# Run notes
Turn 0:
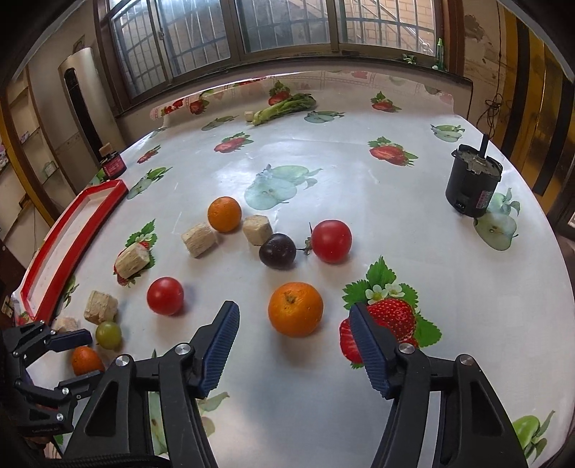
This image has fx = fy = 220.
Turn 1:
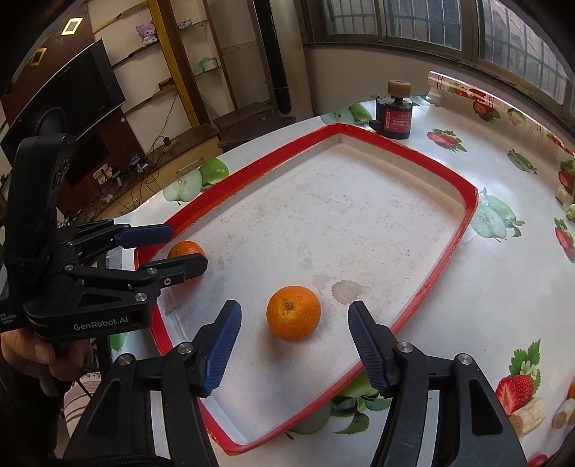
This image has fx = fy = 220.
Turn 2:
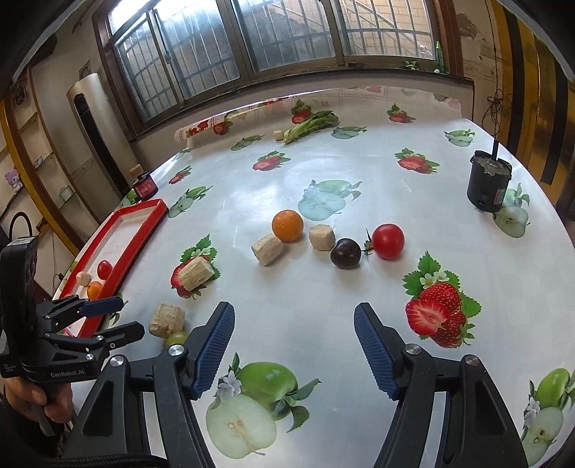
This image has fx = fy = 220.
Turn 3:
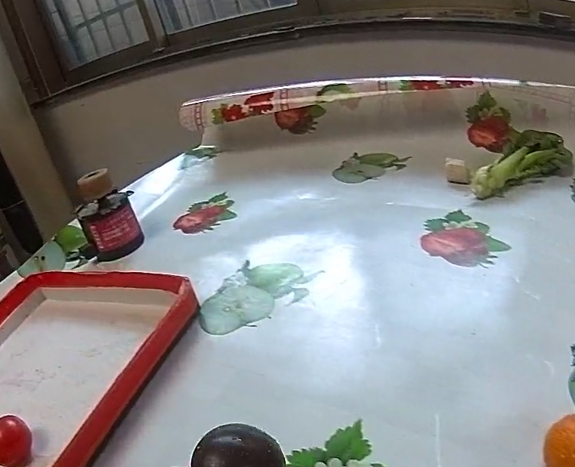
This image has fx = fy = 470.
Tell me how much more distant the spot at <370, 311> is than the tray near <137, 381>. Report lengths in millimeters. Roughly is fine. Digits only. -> 41
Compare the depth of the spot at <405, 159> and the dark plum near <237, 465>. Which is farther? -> spot at <405, 159>
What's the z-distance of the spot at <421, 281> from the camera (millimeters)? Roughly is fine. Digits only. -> 332
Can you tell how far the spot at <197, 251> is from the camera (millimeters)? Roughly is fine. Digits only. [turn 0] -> 189
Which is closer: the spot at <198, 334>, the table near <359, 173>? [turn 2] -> spot at <198, 334>
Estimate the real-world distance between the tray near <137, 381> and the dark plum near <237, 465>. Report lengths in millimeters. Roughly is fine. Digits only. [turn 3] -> 186
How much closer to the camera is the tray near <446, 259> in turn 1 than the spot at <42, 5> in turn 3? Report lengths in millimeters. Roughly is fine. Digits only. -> 1707
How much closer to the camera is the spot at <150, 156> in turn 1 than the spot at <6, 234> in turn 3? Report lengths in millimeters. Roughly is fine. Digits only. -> 396
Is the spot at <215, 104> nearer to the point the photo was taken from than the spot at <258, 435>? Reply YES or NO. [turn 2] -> NO
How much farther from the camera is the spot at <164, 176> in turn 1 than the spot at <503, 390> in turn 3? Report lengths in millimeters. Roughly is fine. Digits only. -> 1162
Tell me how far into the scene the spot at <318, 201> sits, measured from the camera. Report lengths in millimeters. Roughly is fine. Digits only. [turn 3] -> 482
